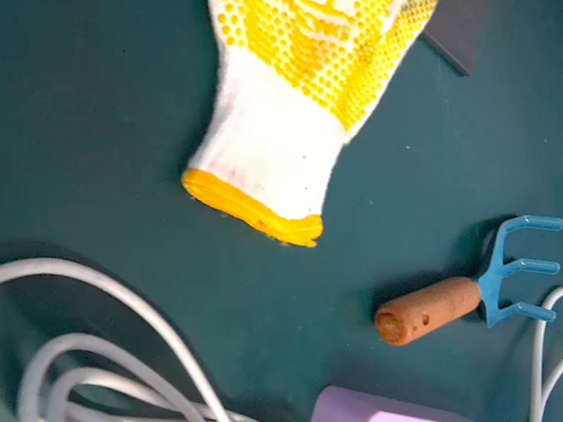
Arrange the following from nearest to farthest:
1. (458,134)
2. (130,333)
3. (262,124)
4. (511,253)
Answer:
(130,333)
(262,124)
(458,134)
(511,253)

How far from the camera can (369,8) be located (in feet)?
0.708

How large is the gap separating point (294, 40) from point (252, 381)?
14.0cm

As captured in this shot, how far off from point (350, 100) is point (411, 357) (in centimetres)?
15.8

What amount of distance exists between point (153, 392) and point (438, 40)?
23.1 centimetres

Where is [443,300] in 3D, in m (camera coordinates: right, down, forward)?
(0.086, 0.047, 0.281)

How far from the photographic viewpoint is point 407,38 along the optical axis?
252mm

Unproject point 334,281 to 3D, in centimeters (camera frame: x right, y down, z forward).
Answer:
(2.4, 3.4, 24.5)

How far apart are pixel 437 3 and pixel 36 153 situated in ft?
0.749

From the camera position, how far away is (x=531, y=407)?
1.363 feet

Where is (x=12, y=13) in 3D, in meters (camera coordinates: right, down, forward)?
(-0.082, -0.056, 0.130)

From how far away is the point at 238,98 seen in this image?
0.182 meters

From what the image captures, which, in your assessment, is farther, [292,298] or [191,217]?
[292,298]

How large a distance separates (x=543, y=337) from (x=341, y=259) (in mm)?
274

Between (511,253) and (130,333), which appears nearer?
(130,333)

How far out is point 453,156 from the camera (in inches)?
12.23

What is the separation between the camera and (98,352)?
0.149 m

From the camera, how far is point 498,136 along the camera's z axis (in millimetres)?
347

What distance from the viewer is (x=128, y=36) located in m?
0.157

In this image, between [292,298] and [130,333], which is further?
[292,298]

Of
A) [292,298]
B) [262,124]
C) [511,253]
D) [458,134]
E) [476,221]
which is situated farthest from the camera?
[511,253]

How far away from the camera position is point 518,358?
40.9 cm

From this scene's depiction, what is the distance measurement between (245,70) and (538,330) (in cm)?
34.1
